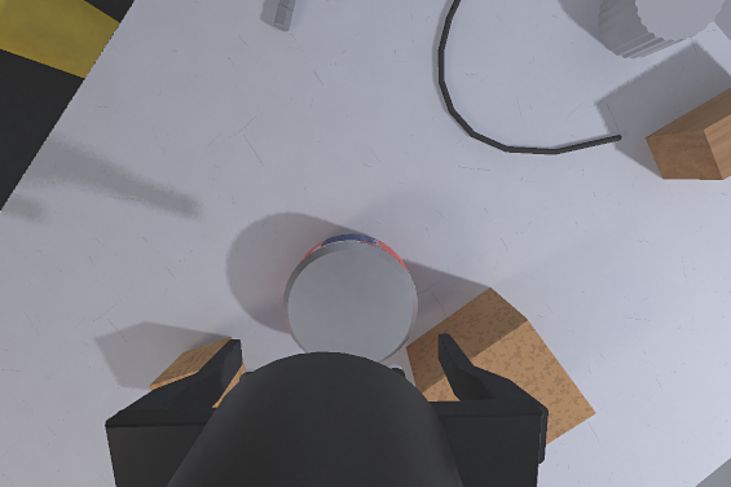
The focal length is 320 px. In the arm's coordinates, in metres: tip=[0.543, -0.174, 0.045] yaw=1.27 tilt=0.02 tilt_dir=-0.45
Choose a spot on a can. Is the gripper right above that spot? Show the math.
Can: at (351, 298)
Spot straight below the gripper: (347, 292)
Gap right in the image ≈ 0.003 m
Gap up in the image ≈ -0.003 m
Image right, in the arm's axes = (cos(yaw), sin(yaw)) = (cos(1.27), sin(1.27)) = (0.296, 0.955)
Image up, in the arm's axes = (-sin(yaw), cos(yaw)) = (-0.955, 0.296)
Move = gap right × image right + gap up × image up = 0.003 × (0.296, 0.955) + (-0.003) × (-0.955, 0.296) = (0.004, 0.002) m
Target = tip + move = (0.543, -0.174) + (0.004, 0.002) = (0.547, -0.172) m
Distance to move = √(0.004² + 0.002²) = 0.004 m
Lined up (within 0.02 m)? 0.004 < 0.02, so yes
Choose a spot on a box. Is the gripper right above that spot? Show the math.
Box: at (501, 354)
Spot straight below the gripper: (347, 292)
Gap right in the image ≈ 0.089 m
Gap up in the image ≈ -0.032 m
Image right, in the arm's axes = (cos(yaw), sin(yaw)) = (cos(1.27), sin(1.27)) = (0.296, 0.955)
Image up, in the arm's axes = (-sin(yaw), cos(yaw)) = (-0.955, 0.296)
Move = gap right × image right + gap up × image up = 0.089 × (0.296, 0.955) + (-0.032) × (-0.955, 0.296) = (0.057, 0.076) m
Target = tip + move = (0.543, -0.174) + (0.057, 0.076) = (0.600, -0.098) m
Distance to move = √(0.057² + 0.076²) = 0.095 m
Lined up (within 0.02 m)? 0.095 ≥ 0.02, so no
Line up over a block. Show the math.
Block: at (720, 134)
Spot straight below the gripper: (347, 292)
Gap right in the image ≈ 0.209 m
Gap up in the image ≈ 0.089 m
Image right, in the arm's axes = (cos(yaw), sin(yaw)) = (cos(1.27), sin(1.27)) = (0.296, 0.955)
Image up, in the arm's axes = (-sin(yaw), cos(yaw)) = (-0.955, 0.296)
Move = gap right × image right + gap up × image up = 0.209 × (0.296, 0.955) + 0.089 × (-0.955, 0.296) = (-0.023, 0.226) m
Target = tip + move = (0.543, -0.174) + (-0.023, 0.226) = (0.520, 0.052) m
Distance to move = √((-0.023)² + 0.226²) = 0.227 m
Lined up before moving (within 0.02 m)? 0.227 ≥ 0.02, so no
